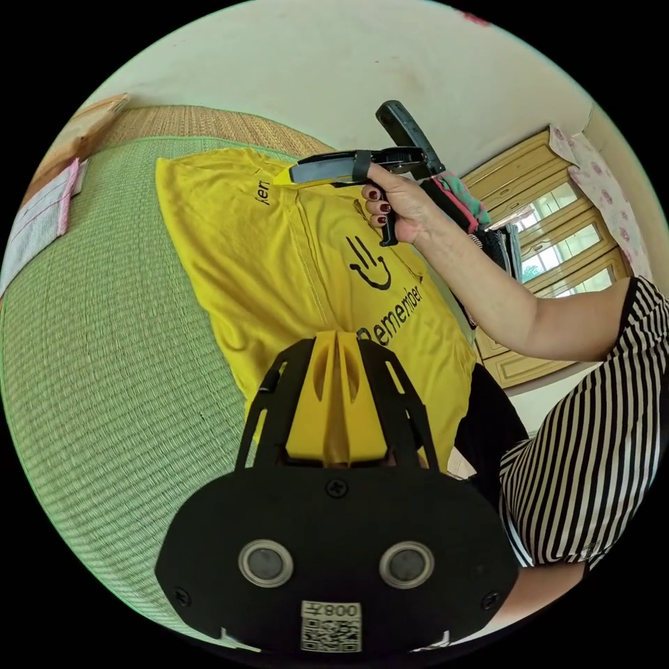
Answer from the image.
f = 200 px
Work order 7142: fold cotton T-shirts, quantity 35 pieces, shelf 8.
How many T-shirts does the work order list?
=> 35 pieces
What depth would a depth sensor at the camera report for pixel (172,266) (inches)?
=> 5.0 inches
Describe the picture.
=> A fisheye view shows a person in a striped top using hand-held grippers to handle a yellow shirt with a smiley face on a green woven mat, with wooden cabinets in the background.
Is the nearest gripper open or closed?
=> Closed
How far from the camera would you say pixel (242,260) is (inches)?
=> 6.3 inches
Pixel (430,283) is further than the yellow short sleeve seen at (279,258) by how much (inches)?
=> 12.3 inches
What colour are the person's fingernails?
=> Dark red
